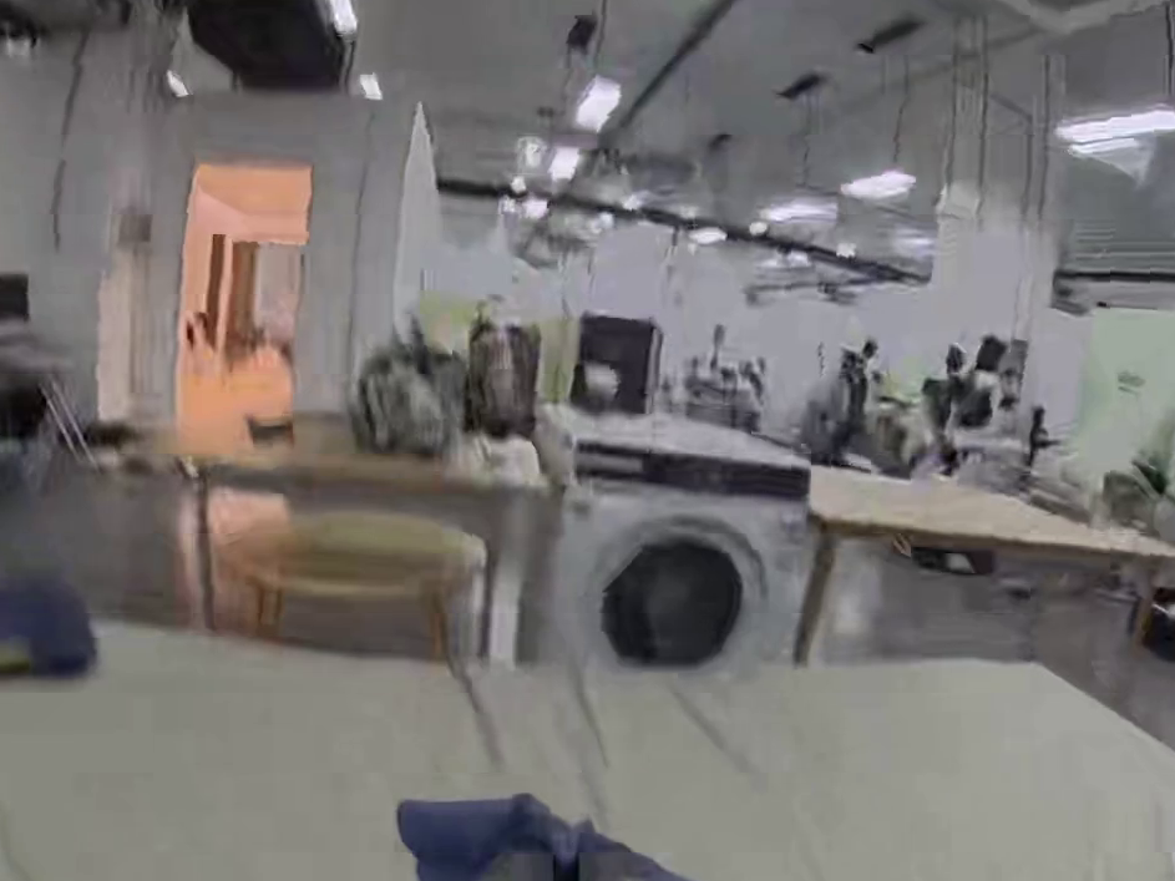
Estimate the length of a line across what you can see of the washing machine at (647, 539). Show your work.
Physical span: about 60.9 cm
Opposite edges: (555, 536), (811, 545)
Span in pixels = sqrt((811 - 555)^2 + (545 - 536)^2) = 256 px
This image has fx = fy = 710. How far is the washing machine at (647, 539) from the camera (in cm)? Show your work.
Depth = focal length * physical span / span in pixels = 710 * 60.9 / 256 = 168.9 cm
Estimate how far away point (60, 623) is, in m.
0.863
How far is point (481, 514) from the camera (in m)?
1.634
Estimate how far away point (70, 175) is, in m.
4.567
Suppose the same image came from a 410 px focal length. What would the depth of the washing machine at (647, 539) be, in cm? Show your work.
Depth = focal length * physical span / span in pixels = 410 * 60.9 / 256 = 97.5 cm
